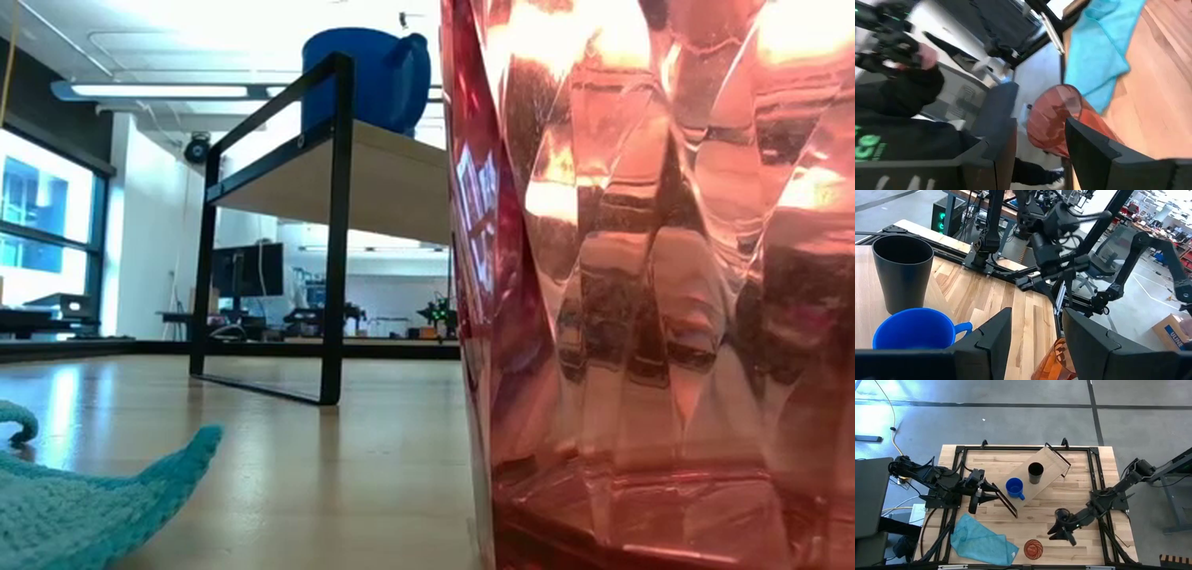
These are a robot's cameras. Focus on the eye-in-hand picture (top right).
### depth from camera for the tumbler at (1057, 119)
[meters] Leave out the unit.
0.22

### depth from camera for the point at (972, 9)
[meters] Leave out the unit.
3.18

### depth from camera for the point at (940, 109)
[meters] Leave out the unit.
1.57

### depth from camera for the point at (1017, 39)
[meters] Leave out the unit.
3.45

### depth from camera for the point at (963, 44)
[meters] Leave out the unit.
3.31

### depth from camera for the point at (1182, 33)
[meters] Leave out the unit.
0.32

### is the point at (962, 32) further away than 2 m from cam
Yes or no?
yes

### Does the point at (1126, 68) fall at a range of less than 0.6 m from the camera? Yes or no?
yes

